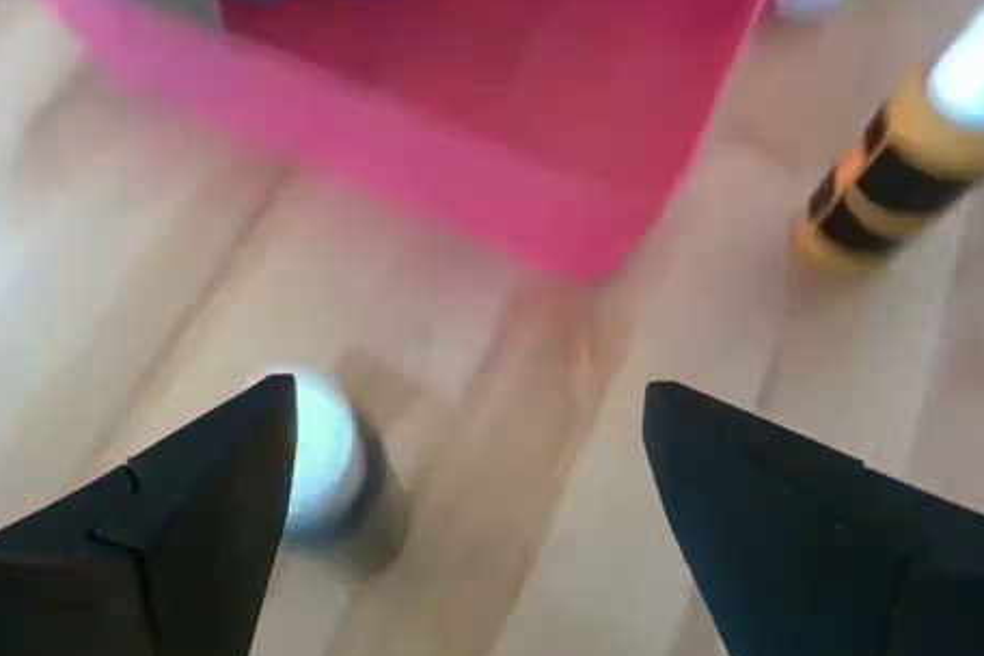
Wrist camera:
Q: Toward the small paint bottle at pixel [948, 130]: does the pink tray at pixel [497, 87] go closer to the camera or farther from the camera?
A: closer
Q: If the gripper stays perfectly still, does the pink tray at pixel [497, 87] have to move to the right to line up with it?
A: No
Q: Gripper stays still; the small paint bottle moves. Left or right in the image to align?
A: left
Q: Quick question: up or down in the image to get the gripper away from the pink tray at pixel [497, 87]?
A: down
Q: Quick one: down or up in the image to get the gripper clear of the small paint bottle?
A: down
